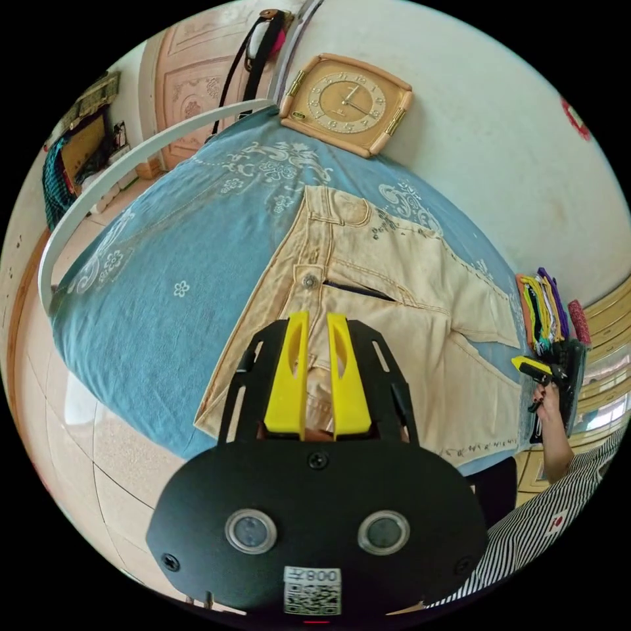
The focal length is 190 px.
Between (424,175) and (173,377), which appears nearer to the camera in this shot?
(173,377)

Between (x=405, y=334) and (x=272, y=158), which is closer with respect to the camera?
(x=405, y=334)

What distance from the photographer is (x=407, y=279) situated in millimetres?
341

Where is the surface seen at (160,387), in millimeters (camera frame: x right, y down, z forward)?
(-192, 82, 169)

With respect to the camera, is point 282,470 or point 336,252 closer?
point 282,470

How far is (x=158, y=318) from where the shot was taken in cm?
19.1

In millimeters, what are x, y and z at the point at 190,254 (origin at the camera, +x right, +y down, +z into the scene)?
(-189, -98, 230)

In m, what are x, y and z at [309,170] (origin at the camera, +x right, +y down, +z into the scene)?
(-0.018, -0.371, 0.371)

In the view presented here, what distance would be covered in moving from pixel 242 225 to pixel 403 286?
308 mm

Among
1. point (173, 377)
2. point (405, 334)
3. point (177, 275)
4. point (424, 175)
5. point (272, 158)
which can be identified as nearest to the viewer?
point (173, 377)

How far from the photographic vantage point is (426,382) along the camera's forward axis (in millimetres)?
271

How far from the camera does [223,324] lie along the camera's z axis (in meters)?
0.218

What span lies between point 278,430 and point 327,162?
59.6 centimetres

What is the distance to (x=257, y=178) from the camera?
316 millimetres

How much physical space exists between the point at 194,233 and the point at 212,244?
4.4 centimetres

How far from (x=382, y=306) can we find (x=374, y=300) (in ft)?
0.064

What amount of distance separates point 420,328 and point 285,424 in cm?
29.4

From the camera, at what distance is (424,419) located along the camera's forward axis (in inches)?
10.10

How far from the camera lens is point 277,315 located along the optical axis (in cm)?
23.9

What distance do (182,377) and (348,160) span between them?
677mm

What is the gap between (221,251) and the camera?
0.809 ft

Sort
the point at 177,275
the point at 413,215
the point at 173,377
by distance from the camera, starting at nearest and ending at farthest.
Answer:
1. the point at 173,377
2. the point at 177,275
3. the point at 413,215

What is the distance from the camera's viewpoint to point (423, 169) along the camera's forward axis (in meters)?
0.551
